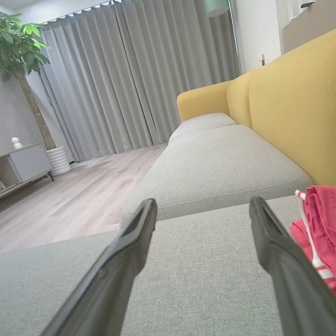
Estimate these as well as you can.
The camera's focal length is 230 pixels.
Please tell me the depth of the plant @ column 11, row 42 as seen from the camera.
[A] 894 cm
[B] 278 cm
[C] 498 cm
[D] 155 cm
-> B
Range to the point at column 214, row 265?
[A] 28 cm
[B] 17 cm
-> A
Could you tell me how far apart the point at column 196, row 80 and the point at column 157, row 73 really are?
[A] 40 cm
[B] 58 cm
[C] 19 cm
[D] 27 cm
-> B
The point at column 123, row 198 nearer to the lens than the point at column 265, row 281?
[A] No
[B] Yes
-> A
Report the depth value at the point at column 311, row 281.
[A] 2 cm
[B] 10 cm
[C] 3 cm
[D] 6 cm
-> D
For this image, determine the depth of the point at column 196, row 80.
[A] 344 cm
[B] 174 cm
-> A
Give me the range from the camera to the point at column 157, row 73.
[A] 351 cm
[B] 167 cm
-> A
